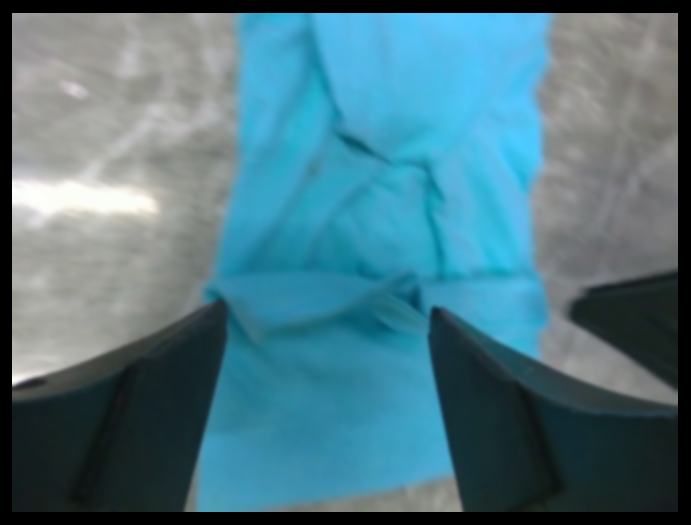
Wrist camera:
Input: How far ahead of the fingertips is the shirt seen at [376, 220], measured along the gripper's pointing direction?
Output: about 10 cm
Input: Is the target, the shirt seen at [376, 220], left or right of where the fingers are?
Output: right
